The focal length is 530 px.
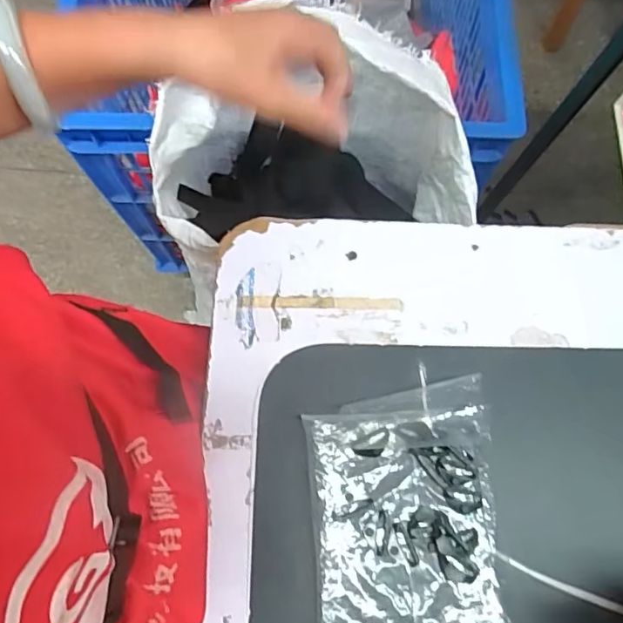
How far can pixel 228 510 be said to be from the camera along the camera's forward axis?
380mm

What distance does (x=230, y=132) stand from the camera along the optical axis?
677 millimetres

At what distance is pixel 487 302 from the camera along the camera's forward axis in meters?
0.43

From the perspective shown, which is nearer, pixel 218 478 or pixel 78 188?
pixel 218 478

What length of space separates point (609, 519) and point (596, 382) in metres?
0.10

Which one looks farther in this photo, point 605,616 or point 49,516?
point 605,616

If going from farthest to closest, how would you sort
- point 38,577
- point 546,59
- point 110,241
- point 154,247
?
1. point 546,59
2. point 110,241
3. point 154,247
4. point 38,577

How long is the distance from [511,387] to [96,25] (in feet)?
1.22

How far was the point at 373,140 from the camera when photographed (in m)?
0.68

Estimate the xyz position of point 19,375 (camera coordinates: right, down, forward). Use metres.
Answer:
(-0.107, 0.023, 0.198)

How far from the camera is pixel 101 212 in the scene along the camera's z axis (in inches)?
48.67

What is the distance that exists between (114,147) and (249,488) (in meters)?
0.54

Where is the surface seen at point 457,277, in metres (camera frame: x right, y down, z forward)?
(0.122, -0.028, 0.438)

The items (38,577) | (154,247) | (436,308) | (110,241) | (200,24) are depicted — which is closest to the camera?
(38,577)

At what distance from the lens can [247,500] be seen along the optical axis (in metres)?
0.38

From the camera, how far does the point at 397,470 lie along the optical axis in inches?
15.22

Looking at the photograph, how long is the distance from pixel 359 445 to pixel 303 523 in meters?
0.07

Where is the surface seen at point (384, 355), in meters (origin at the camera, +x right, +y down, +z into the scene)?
(0.058, 0.035, 0.418)

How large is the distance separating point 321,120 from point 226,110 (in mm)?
310

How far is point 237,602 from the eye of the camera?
1.191ft

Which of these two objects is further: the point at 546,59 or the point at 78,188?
the point at 546,59

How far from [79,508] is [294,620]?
0.669ft

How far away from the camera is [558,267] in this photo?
44.1 cm
